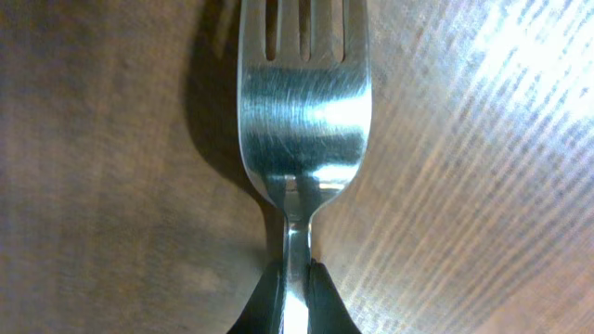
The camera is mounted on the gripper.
Question: How far off is the point at (x=223, y=240) from the point at (x=520, y=88)? Give it in mm.
Answer: 90 mm.

Question: The point at (x=535, y=238) vs the point at (x=520, y=88): is the first one farther from the camera?
Answer: Yes.

Question: The point at (x=535, y=238) and the point at (x=349, y=89): distance? Give it in mm.
Answer: 82 mm.

Question: The point at (x=349, y=89) is how far from the camera? Give it in mm.
Answer: 67 mm.

Question: What distance is the point at (x=473, y=255) from the camera at? Give it in mm.
Answer: 98 mm.

